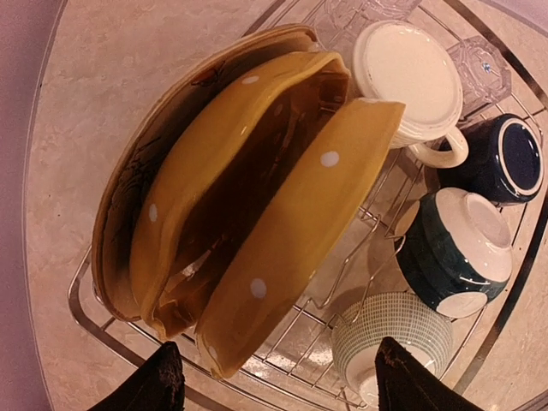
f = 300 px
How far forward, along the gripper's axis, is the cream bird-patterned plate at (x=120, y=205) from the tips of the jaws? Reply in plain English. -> The cream bird-patterned plate at (x=120, y=205) lies ahead of the gripper tips, along the gripper axis, by 22 millimeters.
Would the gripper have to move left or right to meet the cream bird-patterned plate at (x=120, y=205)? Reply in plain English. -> To reach the cream bird-patterned plate at (x=120, y=205), the hand has to go left.
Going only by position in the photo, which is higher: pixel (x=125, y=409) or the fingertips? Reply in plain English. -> The fingertips are higher in the photo.
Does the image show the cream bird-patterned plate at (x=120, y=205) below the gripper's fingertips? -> No.
